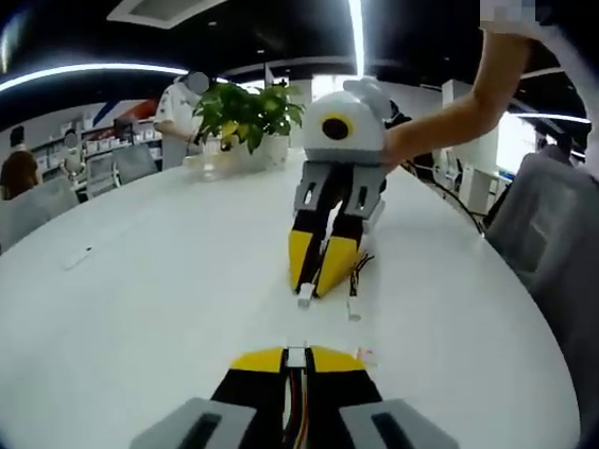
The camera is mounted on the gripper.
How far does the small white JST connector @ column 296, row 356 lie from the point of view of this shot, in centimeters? 10.7 cm from the camera.
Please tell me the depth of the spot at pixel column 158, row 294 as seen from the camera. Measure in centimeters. Approximately 16.2 cm.
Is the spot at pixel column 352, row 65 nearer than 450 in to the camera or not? Yes
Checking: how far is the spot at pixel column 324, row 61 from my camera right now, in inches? 169.0 in.
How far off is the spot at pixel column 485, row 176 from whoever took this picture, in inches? Close to 104.3 in.
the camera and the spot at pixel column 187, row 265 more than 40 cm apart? No
